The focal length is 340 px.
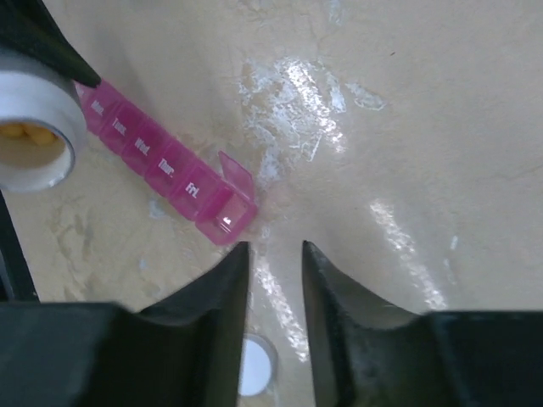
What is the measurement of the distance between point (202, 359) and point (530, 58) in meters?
0.270

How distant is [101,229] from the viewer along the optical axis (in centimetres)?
28.7

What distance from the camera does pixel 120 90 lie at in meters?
0.296

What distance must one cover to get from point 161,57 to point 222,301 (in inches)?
10.77

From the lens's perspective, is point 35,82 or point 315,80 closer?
point 35,82

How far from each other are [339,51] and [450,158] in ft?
0.371

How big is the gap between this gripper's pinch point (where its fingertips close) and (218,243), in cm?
11.0

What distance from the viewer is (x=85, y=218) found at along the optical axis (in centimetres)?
29.2

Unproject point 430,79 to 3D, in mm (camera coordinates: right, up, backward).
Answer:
(106, 91, -231)

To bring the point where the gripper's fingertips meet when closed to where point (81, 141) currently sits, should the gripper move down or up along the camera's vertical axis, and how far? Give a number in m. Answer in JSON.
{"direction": "up", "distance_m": 0.049}

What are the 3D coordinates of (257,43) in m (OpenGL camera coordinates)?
(-0.017, 0.133, -0.267)

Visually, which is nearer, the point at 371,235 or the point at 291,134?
the point at 371,235

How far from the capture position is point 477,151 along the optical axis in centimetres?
21.9

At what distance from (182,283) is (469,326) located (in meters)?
0.254

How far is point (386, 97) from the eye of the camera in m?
0.238

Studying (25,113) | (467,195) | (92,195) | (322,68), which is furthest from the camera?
(92,195)

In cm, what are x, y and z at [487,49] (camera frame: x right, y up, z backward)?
(14.2, 10.8, -22.4)

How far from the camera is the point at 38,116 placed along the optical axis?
0.129 m

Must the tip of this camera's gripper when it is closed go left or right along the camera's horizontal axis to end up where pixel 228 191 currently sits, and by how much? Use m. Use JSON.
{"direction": "left", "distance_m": 0.034}

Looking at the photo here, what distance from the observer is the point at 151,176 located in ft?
0.833

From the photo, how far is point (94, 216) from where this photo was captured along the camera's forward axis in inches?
11.42

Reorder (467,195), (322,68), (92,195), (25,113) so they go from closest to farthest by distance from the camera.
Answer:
(25,113)
(467,195)
(322,68)
(92,195)

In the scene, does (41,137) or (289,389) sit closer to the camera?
(41,137)

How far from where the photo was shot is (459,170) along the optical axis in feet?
0.725

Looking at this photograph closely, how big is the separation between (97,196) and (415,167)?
0.855ft

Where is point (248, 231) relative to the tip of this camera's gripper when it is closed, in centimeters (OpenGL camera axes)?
(-2.1, 0.1, -10.4)

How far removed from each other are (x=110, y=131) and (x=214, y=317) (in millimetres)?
248
